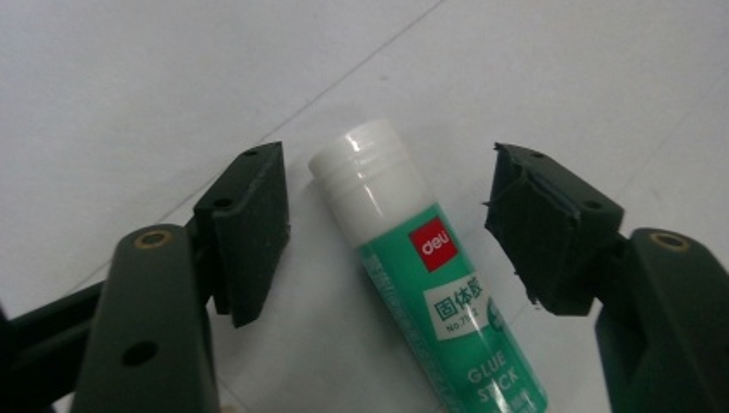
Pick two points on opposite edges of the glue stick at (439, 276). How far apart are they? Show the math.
Actual span ≈ 2.4 cm
Opposite edges: (387, 306), (469, 259)
Span in pixels = √((469 − 387)² + (306 − 259)²) = 95 px
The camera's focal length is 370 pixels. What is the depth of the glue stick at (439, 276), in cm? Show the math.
Depth = focal length × actual span / span in pixels = 370 × 2.4 / 95 = 9.3 cm
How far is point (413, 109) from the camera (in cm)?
11.9
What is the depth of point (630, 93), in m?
0.14
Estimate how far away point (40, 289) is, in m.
0.09
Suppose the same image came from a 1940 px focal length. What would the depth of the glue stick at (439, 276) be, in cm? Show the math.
Depth = focal length × actual span / span in pixels = 1940 × 2.4 / 95 = 49.0 cm
